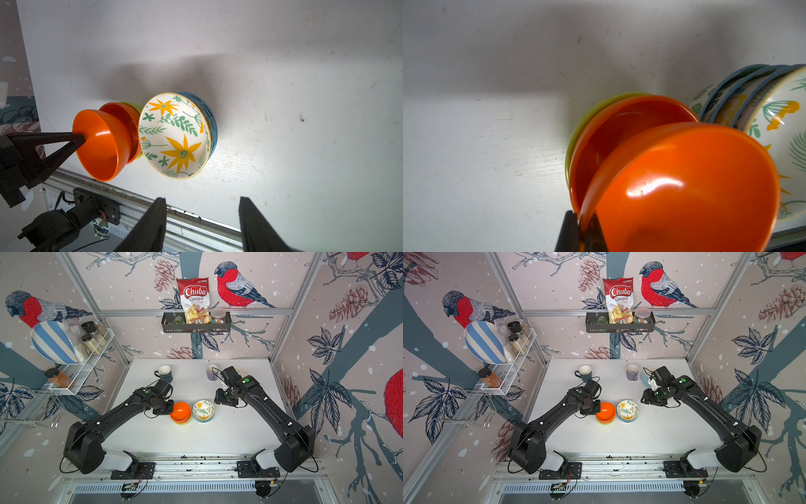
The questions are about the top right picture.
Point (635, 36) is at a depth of 18.3 centimetres.
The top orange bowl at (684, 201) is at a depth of 13.5 centimetres.
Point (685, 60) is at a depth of 20.9 centimetres.
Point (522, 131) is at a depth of 16.9 centimetres.
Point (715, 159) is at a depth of 11.9 centimetres.
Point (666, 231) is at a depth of 13.6 centimetres.
